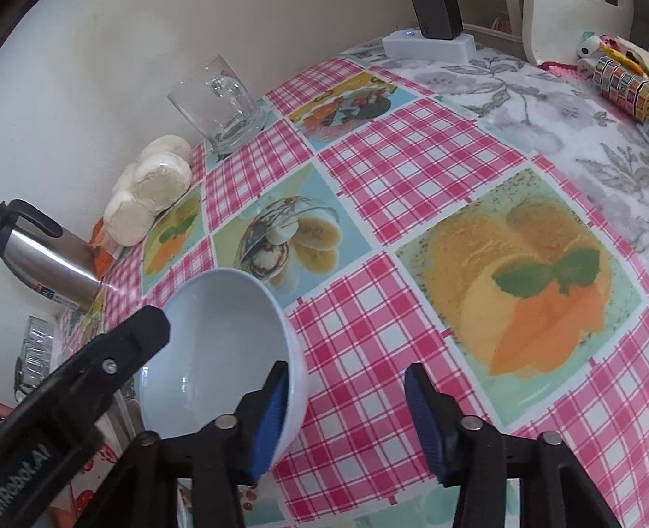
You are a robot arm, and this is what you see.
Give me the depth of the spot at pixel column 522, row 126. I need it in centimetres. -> 16.7
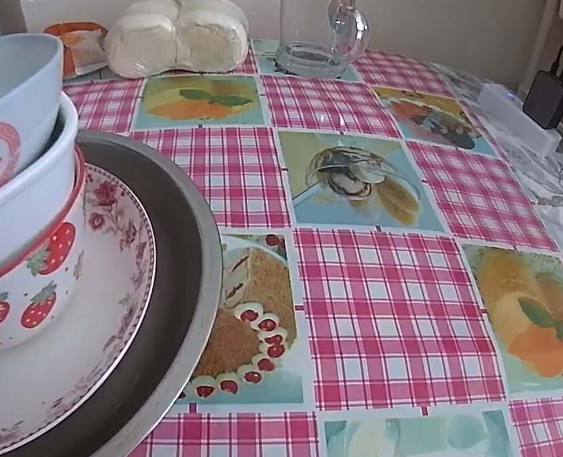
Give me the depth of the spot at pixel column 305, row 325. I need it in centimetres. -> 22.5
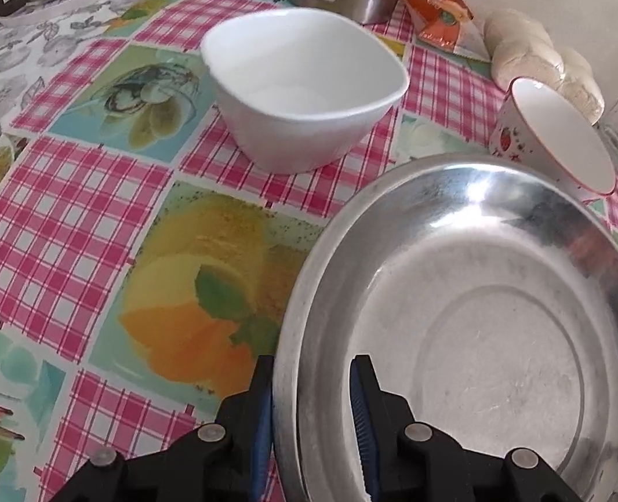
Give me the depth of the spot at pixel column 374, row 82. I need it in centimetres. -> 20.0
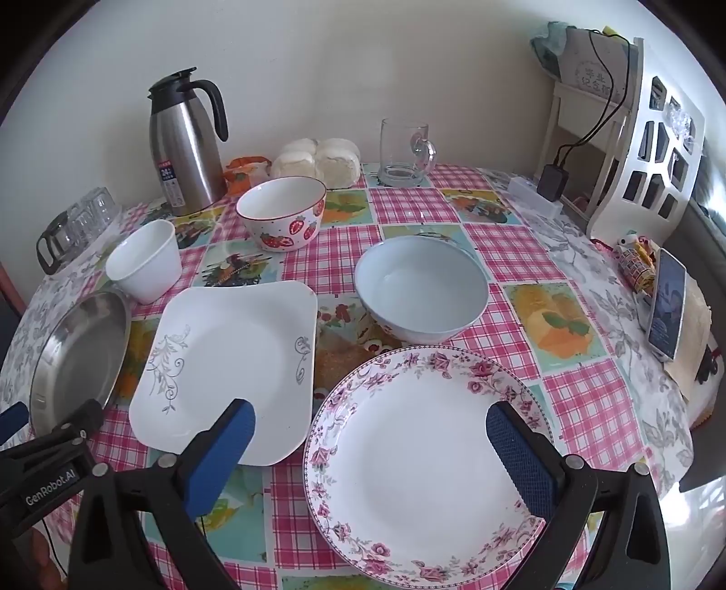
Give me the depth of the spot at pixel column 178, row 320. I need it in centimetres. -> 23.3
